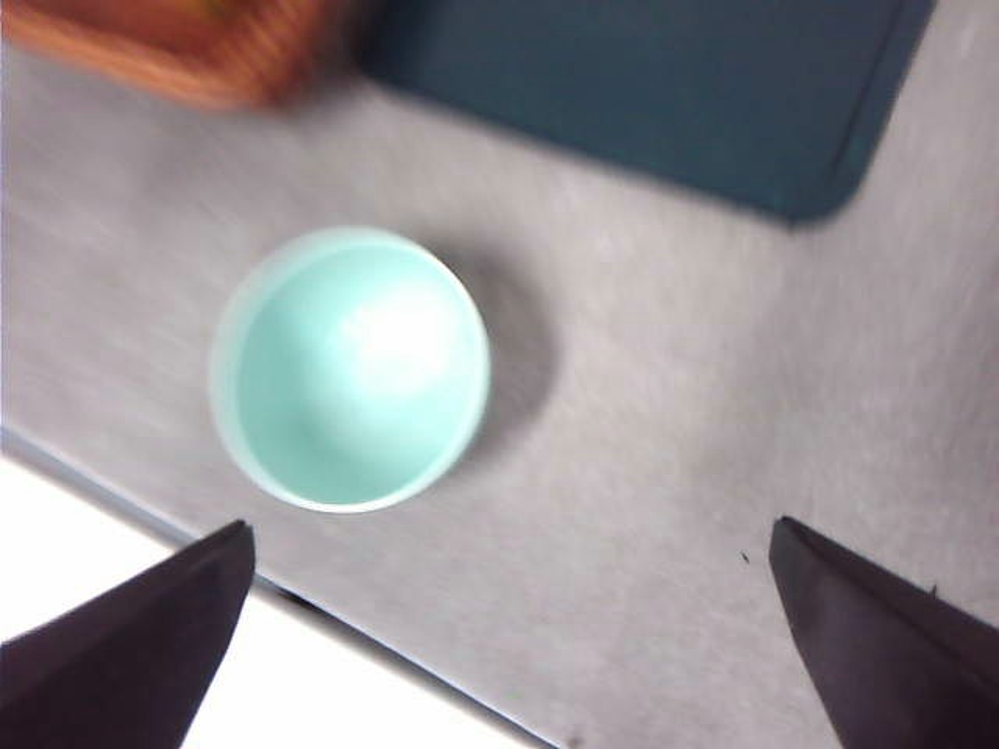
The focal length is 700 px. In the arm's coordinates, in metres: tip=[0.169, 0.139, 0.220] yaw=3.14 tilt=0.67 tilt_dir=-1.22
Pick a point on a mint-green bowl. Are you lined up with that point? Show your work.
Mint-green bowl: at (351, 370)
Spot straight below the gripper: (626, 550)
Offset right in the image ≈ -0.129 m
Offset up in the image ≈ 0.084 m
Image right, in the arm's axes = (cos(yaw), sin(yaw)) = (cos(3.14), sin(3.14)) = (-1.000, 0.002)
Image up, in the arm's axes = (-sin(yaw), cos(yaw)) = (-0.002, -1.000)
Move = offset right × image right + offset up × image up = -0.129 × (-1.000, 0.002) + 0.084 × (-0.002, -1.000) = (0.129, -0.084) m
Goal = tip + move = (0.169, 0.139) + (0.129, -0.084) = (0.298, 0.055) m
Length of the move = √(0.129² + (-0.084)²) = 0.154 m
Lined up (within 0.02 m)? 0.154 ≥ 0.02, so no
